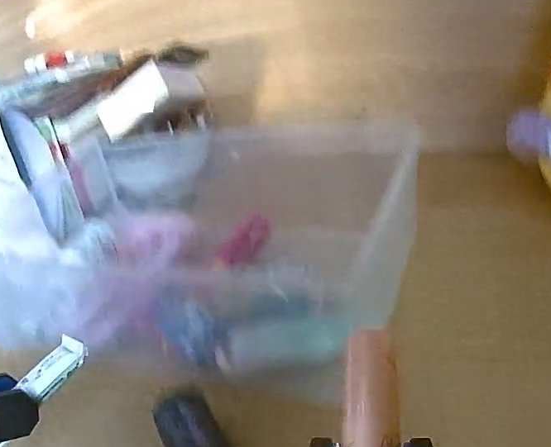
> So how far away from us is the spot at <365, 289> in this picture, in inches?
7.5 in.
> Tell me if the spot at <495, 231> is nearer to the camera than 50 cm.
Yes.
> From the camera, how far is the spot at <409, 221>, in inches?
11.6 in.
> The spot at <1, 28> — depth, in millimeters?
502 mm.
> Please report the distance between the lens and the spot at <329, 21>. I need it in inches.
16.3 in.
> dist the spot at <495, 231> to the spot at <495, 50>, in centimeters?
17.0 cm.
